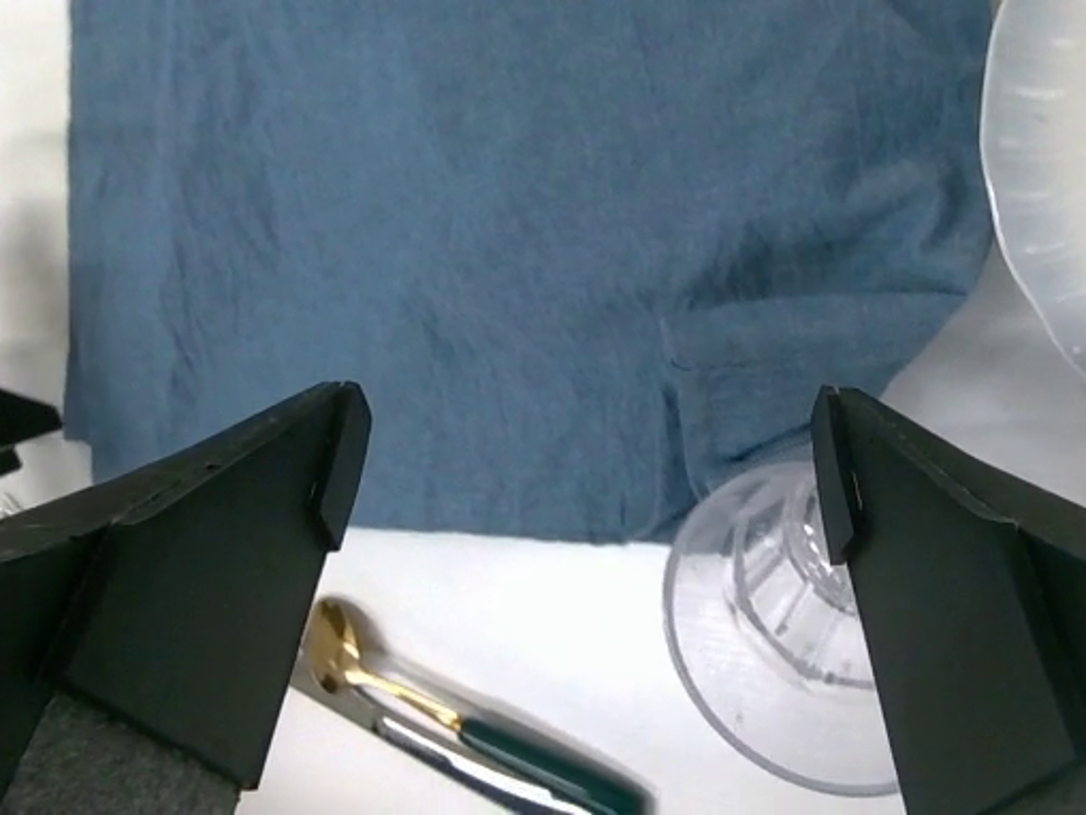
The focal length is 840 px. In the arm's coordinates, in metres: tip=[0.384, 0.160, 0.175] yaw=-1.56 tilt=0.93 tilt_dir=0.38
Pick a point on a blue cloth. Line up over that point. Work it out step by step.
Blue cloth: pixel (540, 120)
Where the gripper would land: (805, 341)
Error right in the image: about -0.103 m
Error up in the image: about 0.083 m
Image right, in the arm's axes = (cos(yaw), sin(yaw)) = (cos(-1.56), sin(-1.56)) = (0.011, -1.000)
Image up, in the arm's axes = (-sin(yaw), cos(yaw)) = (1.000, 0.011)
Move = error right * image right + error up * image up = -0.103 * (0.011, -1.000) + 0.083 * (1.000, 0.011) = (0.082, 0.104) m
Target = tip + move = (0.384, 0.160) + (0.082, 0.104) = (0.466, 0.264) m
Length of the move = sqrt(0.082^2 + 0.104^2) = 0.132 m
Lined up before the move (within 0.02 m)? 0.132 >= 0.02, so no
